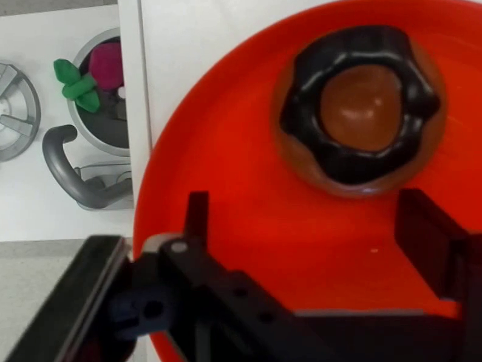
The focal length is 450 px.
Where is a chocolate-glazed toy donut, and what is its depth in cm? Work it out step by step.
Pixel: (359, 101)
Endpoints: (293, 169), (425, 54)
Size in pixels = √((425 − 293)² + (169 − 54)²) = 175 px
True size ≈ 5.6 cm
Depth = focal length × true size / size in pixels = 450 × 5.6 / 175 = 14.4 cm
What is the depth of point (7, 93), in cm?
58.8
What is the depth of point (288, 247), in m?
0.17
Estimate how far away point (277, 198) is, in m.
0.17
